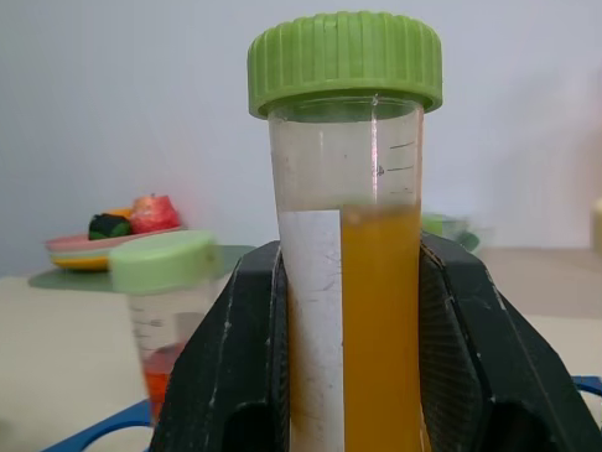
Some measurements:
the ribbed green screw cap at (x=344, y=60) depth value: 0.07 metres
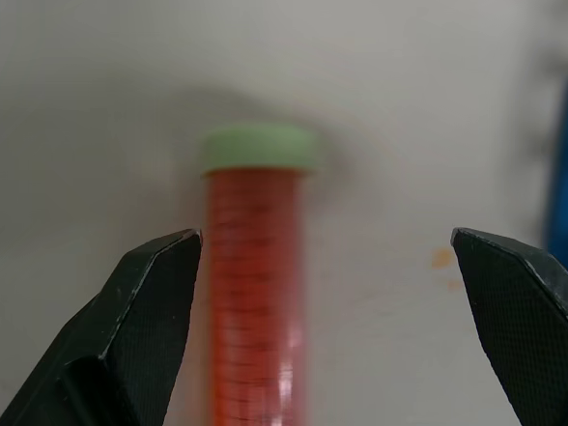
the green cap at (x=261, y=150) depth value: 0.11 metres
